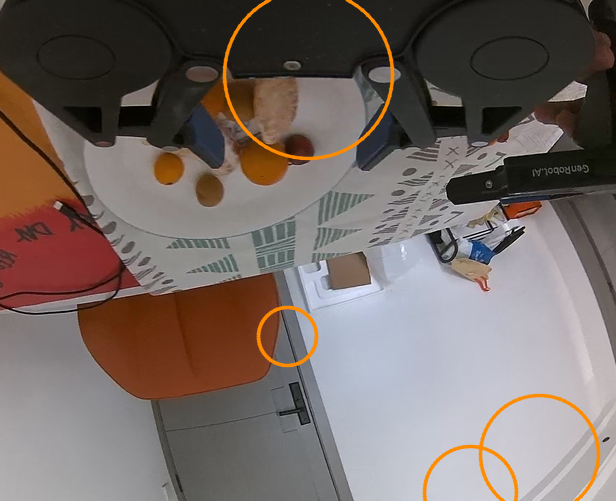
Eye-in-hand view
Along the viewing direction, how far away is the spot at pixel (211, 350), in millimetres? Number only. 667
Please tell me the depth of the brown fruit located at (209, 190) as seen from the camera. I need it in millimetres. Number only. 247
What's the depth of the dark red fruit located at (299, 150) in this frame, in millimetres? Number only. 239
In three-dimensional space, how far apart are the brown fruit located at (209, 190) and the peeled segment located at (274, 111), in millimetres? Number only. 100
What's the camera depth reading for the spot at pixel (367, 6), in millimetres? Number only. 38
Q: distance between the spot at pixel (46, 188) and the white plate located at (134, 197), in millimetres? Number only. 97
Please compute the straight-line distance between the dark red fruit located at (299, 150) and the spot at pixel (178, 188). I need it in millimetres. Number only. 107
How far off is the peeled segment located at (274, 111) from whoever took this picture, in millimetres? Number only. 176
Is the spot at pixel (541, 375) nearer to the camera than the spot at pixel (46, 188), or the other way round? spot at pixel (46, 188)
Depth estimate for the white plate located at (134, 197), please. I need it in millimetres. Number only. 214
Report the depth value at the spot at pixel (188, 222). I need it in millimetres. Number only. 264
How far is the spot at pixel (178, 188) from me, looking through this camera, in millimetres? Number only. 243
